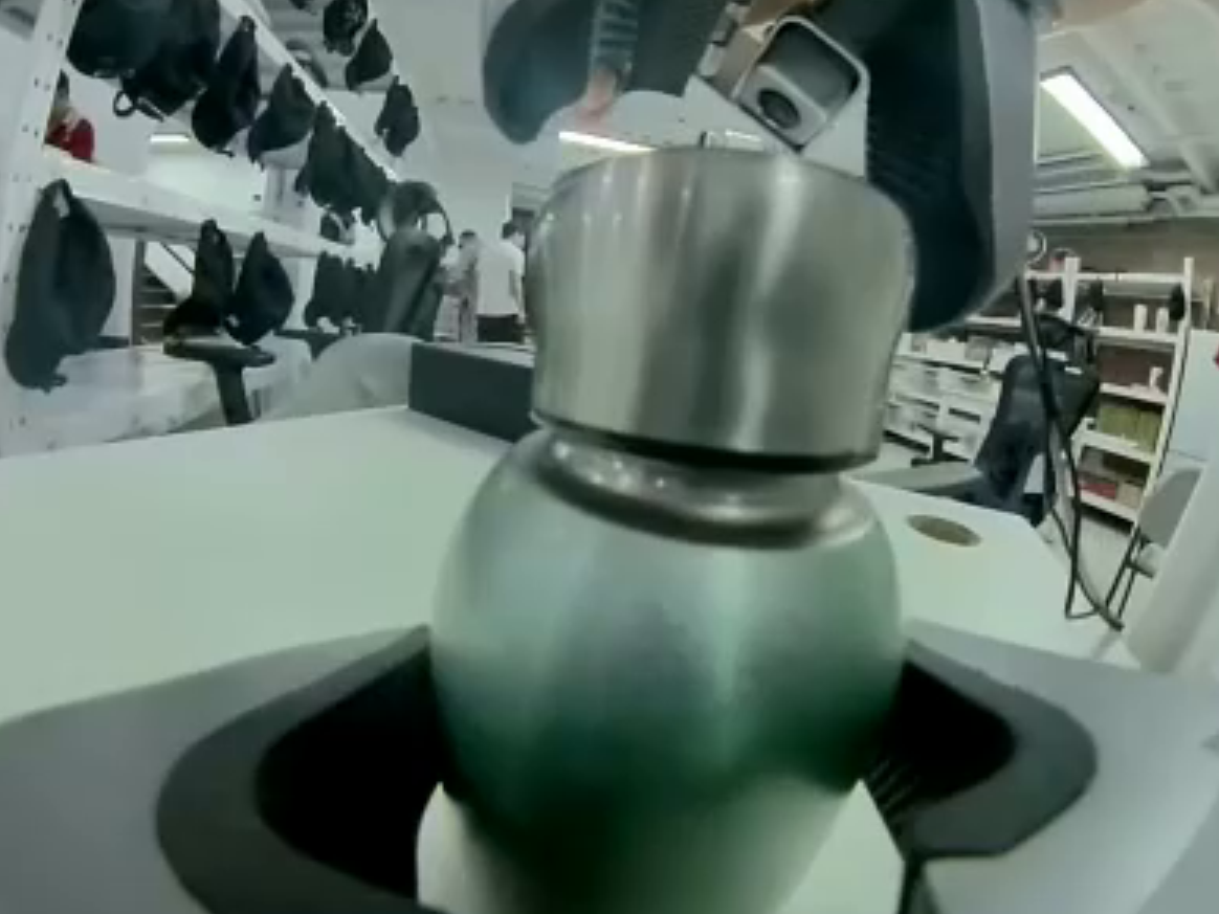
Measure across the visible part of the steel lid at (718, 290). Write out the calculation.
True span: about 4.0 cm
Opposite edges: (700, 453), (735, 150)
Apparent span = sqrt((735 - 700)^2 + (453 - 150)^2) = 305 px
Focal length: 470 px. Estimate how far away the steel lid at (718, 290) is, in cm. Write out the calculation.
Distance = focal length * true span / apparent span = 470 * 4.0 / 305 = 6.2 cm
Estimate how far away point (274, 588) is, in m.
0.155
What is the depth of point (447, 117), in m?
4.009
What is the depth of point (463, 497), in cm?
28.1
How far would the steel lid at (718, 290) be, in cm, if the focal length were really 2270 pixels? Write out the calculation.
Distance = focal length * true span / apparent span = 2270 * 4.0 / 305 = 29.8 cm
